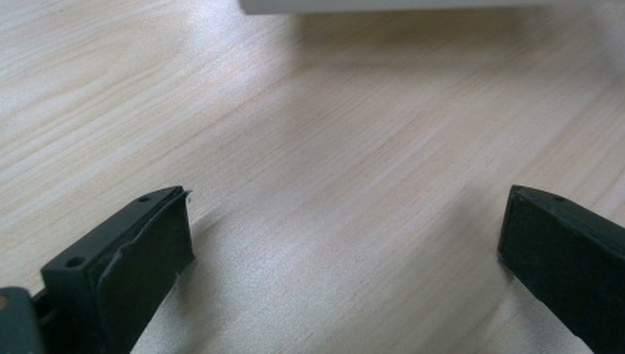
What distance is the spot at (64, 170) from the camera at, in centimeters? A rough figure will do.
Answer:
11 centimeters
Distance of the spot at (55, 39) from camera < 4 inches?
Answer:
no
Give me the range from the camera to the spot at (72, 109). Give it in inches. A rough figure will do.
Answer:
5 inches
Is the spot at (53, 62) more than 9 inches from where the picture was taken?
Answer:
no
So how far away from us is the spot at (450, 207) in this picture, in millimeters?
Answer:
108 millimeters
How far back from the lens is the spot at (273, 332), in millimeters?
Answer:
91 millimeters
